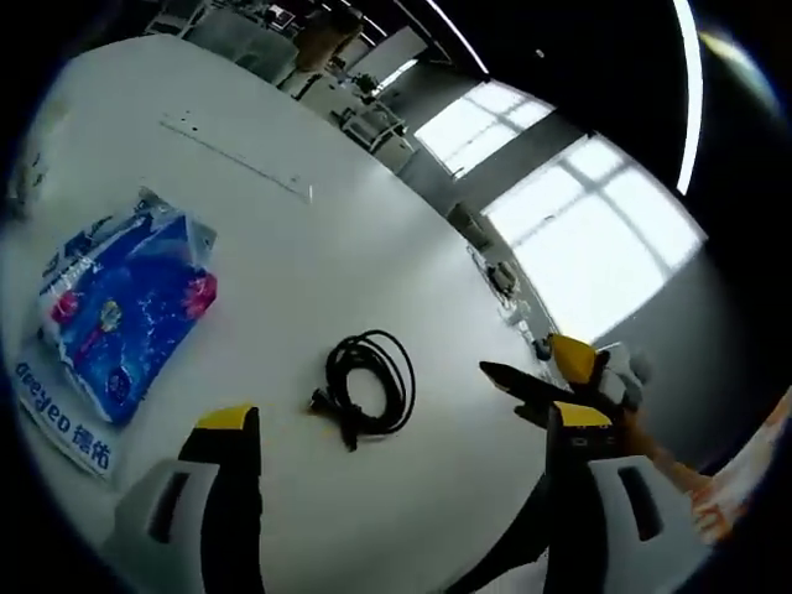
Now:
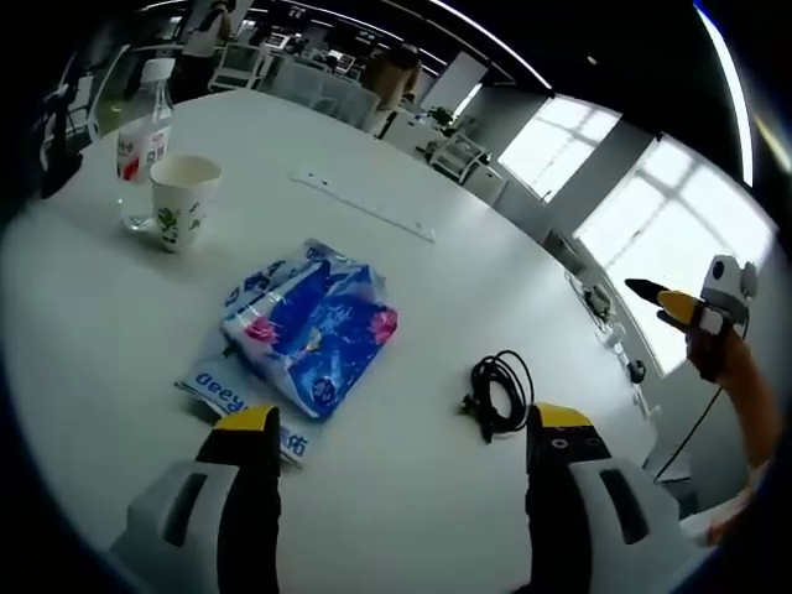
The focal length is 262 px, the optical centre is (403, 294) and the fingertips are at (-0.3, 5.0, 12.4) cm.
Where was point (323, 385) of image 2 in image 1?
[118, 378]
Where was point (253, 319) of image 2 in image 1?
[62, 292]
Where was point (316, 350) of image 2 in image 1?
[113, 331]
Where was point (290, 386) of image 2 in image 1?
[80, 379]
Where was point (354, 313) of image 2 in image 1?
[164, 281]
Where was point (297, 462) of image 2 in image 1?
[103, 476]
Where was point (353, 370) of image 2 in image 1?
[157, 357]
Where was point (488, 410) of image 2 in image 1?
[348, 407]
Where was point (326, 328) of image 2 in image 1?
[127, 301]
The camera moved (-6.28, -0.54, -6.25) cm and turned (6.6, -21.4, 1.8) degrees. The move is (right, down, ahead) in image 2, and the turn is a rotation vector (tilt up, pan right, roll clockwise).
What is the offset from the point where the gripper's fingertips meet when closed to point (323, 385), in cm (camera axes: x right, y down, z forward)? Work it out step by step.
In image 1: (118, 378)
Lens distortion: too large to triangulate
Depth by eye ~ 18.2 cm
Right of the camera ~ -6.0 cm
Down from the camera ~ 6.8 cm
Offset = (right, down, depth) - fingertips = (-6.0, 6.8, 18.2) - (-0.3, 5.0, 12.4) = (-5.7, 1.8, 5.8) cm
Between the fingers? no
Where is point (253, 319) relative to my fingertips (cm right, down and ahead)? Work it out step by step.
In image 1: (62, 292)
Lens distortion: too large to triangulate
Depth by eye ~ 18.2 cm
Right of the camera ~ -11.8 cm
Down from the camera ~ 2.0 cm
Offset = (right, down, depth) - fingertips = (-11.8, 2.0, 18.2) - (-0.3, 5.0, 12.4) = (-11.5, -3.0, 5.8) cm
Between the fingers? no
